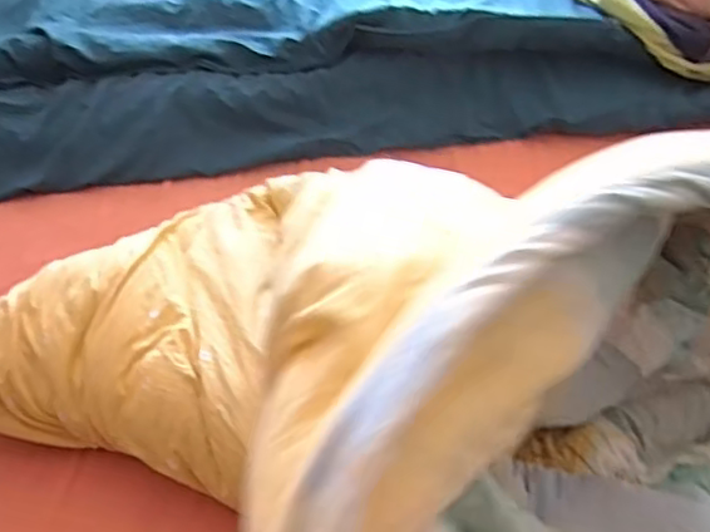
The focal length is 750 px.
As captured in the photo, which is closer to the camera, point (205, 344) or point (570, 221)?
point (570, 221)

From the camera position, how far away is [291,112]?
47.39 inches

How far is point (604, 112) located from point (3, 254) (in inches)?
36.72

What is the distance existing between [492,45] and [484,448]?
2.855 feet

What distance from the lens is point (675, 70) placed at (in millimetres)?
1215

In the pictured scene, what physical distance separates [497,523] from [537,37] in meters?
0.881

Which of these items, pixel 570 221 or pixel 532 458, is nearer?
pixel 570 221

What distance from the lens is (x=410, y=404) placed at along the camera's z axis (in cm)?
42.6

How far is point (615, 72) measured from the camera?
1.216m

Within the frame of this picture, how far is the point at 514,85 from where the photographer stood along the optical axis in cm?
121.1

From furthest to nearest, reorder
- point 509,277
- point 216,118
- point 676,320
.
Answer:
point 216,118 > point 676,320 > point 509,277

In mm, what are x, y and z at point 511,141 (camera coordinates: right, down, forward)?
(248, -198, 1227)

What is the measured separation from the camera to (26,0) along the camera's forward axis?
138.0cm

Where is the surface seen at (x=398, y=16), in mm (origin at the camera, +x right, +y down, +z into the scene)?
(67, -396, 1226)

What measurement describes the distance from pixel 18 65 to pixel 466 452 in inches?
41.89

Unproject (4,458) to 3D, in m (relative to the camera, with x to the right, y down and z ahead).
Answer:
(-0.414, 0.227, 0.860)

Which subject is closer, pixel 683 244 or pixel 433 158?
pixel 683 244

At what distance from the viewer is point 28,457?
864 millimetres

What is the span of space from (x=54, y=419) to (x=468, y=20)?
850 millimetres

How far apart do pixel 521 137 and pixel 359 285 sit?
0.743 meters

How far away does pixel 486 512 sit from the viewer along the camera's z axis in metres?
0.558

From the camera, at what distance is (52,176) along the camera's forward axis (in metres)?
1.156

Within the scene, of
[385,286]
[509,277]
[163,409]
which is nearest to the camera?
[509,277]
